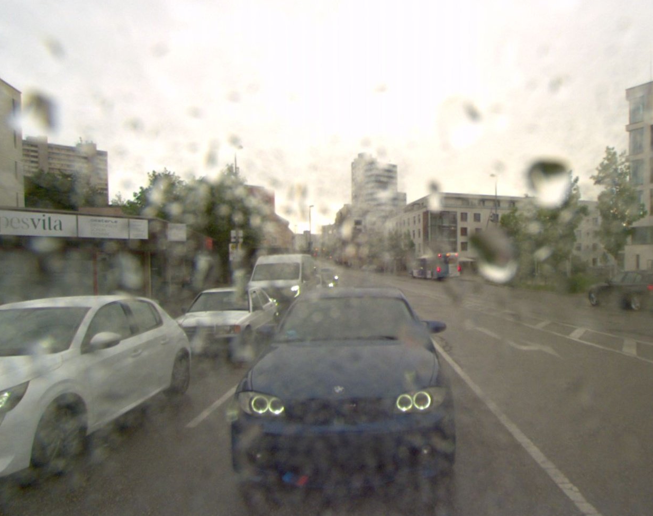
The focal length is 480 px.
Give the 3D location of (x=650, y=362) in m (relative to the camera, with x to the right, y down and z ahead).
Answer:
(5.65, 1.81, 7.74)

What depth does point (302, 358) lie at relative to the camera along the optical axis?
14.1 ft

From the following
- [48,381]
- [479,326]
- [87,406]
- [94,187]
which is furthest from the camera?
[94,187]

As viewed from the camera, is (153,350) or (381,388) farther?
(153,350)

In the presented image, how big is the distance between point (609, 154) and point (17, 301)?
86.6 ft

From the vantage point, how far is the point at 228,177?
4712 centimetres

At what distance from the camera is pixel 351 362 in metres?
4.14

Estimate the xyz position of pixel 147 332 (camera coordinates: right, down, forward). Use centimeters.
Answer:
(-218, 95, 624)

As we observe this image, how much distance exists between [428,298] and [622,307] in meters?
11.1

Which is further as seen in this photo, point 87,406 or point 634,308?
point 634,308

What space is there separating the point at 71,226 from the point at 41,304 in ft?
10.5

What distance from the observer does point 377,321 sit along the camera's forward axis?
5338 mm

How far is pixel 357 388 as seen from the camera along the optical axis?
11.6 feet

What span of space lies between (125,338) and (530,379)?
5650 mm

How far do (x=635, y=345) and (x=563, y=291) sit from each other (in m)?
19.3

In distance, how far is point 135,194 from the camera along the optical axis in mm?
44710

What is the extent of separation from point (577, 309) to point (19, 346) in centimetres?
1778

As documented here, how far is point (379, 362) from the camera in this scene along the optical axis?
13.5ft

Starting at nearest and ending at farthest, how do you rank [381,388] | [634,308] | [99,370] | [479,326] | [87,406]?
[381,388]
[87,406]
[99,370]
[479,326]
[634,308]

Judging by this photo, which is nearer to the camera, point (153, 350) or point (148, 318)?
point (153, 350)

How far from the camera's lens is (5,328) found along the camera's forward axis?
516 cm

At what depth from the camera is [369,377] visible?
12.2 feet

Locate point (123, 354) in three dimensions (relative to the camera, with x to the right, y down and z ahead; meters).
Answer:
(-2.15, 1.06, 5.39)
